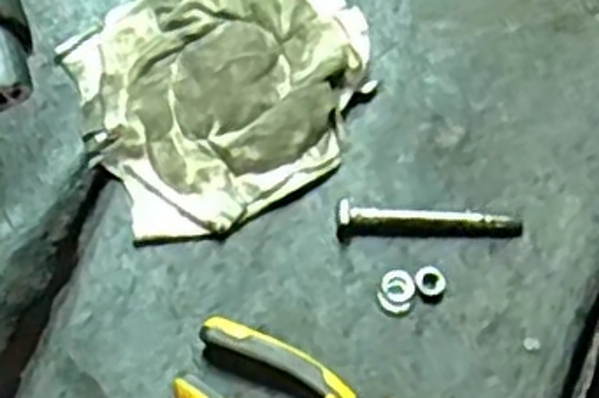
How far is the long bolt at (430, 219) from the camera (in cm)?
55.1
